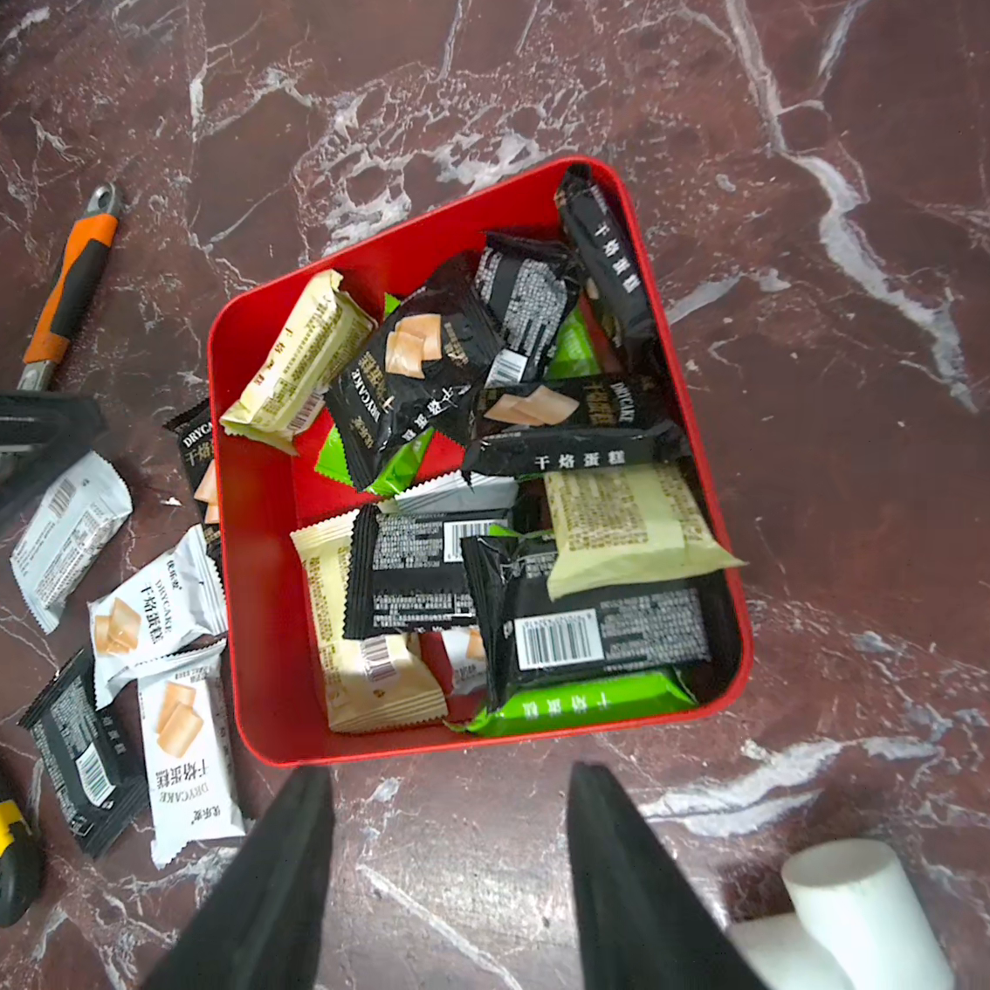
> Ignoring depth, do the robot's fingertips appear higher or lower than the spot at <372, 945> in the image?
higher
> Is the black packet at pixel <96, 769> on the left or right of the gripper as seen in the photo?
left
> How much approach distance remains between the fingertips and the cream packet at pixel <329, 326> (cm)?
19.4 cm
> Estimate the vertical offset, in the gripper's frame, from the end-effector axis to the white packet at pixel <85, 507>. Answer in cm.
8.4 cm down
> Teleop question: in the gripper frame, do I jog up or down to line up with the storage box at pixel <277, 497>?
down
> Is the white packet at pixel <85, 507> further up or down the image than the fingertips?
up
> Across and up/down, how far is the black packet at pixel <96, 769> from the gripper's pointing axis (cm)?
17.9 cm left; 17.8 cm down
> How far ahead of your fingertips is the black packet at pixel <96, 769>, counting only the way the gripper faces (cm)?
13.8 cm
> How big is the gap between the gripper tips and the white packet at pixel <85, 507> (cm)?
31.4 cm
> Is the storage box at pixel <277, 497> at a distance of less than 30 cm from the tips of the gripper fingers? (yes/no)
yes
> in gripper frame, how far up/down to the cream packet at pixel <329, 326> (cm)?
2.0 cm up
